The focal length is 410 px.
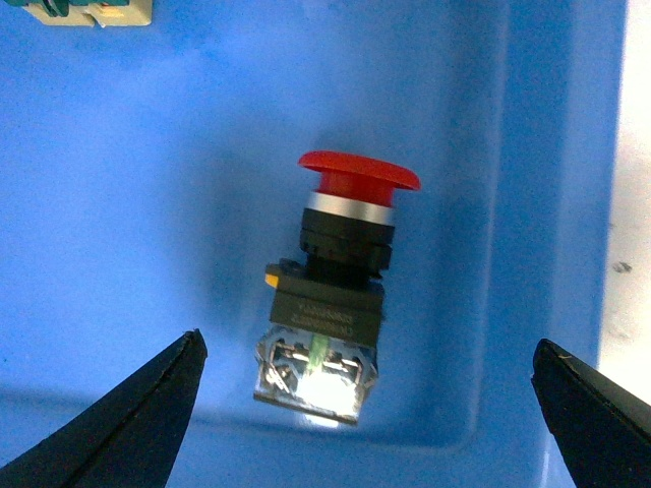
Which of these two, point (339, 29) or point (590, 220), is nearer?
point (590, 220)

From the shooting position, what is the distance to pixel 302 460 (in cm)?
14.6

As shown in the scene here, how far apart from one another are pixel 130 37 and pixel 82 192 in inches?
2.56

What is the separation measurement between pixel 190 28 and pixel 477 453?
18.8cm

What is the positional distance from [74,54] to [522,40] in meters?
0.17

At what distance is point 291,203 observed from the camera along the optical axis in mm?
152

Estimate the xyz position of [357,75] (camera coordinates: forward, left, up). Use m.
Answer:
(0.149, -0.012, 0.064)

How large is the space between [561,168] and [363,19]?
88 mm

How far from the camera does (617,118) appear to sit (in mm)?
116

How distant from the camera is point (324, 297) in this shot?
0.391 feet

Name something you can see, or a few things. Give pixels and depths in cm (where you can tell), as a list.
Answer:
- button (330, 296): 11.9 cm
- green-and-beige terminal block (91, 8)

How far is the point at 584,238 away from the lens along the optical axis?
11.7 cm

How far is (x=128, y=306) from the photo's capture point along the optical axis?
0.16m

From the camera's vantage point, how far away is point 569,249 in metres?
0.12

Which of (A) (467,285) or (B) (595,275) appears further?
(A) (467,285)

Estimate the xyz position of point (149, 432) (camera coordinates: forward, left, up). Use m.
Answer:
(0.076, 0.033, -0.034)

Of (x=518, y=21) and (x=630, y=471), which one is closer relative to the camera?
(x=630, y=471)

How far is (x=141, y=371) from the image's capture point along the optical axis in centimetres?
8.2
